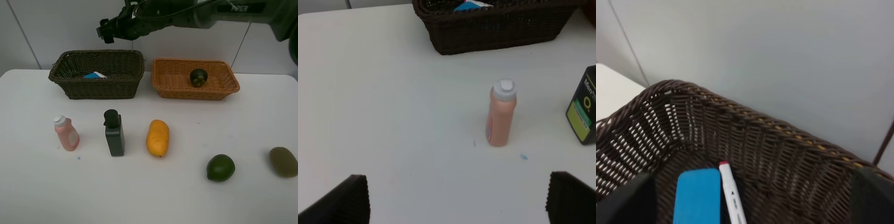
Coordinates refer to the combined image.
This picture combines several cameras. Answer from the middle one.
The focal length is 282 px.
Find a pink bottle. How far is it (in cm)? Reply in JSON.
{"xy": [501, 117], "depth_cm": 36.2}
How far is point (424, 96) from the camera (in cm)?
49.5
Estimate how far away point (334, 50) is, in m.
0.588
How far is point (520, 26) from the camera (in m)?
0.526
